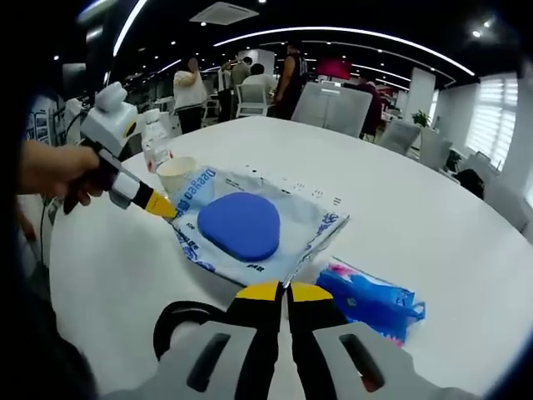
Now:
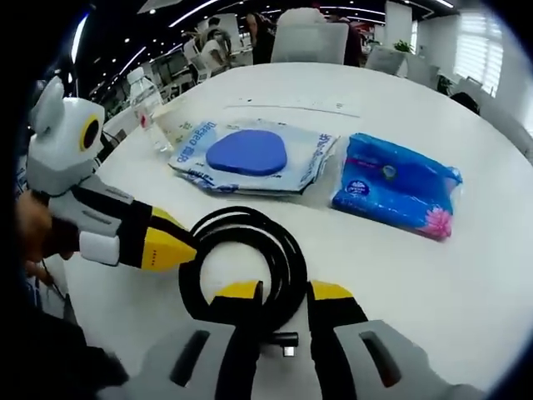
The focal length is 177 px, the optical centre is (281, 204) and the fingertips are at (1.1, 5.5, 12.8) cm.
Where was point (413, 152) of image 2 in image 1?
[382, 287]
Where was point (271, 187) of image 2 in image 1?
[249, 278]
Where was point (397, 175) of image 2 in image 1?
[358, 307]
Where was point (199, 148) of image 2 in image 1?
[195, 204]
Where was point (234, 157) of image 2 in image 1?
[224, 229]
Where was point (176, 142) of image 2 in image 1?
[174, 195]
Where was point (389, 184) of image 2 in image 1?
[350, 311]
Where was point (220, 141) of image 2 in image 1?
[216, 201]
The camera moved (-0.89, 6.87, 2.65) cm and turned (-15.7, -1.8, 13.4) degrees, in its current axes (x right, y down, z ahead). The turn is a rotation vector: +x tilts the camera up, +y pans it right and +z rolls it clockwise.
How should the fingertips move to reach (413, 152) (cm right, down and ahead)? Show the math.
Same point in image 1: (382, 287)
Lens distortion: too large to triangulate
Depth by eye ~ 13.3 cm
Right of the camera ~ 13.0 cm
Down from the camera ~ -5.1 cm
Offset = (right, down, depth) - fingertips = (13.0, -5.1, 13.3) - (1.1, 5.5, 12.8) = (11.9, -10.6, 0.5) cm
Between the fingers? no
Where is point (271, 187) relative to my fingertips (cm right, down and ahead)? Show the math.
Same point in image 1: (249, 278)
Lens distortion: too large to triangulate
Depth by eye ~ 17.7 cm
Right of the camera = (x - centre x) * depth / focal length = (271 - 281) * 17.7 / 177 = -1.0 cm
Down from the camera = (y - centre y) * depth / focal length = (187 - 204) * 17.7 / 177 = -1.7 cm
Offset = (right, down, depth) - fingertips = (-1.0, -1.7, 17.7) - (1.1, 5.5, 12.8) = (-2.1, -7.2, 4.9) cm
Between the fingers? no
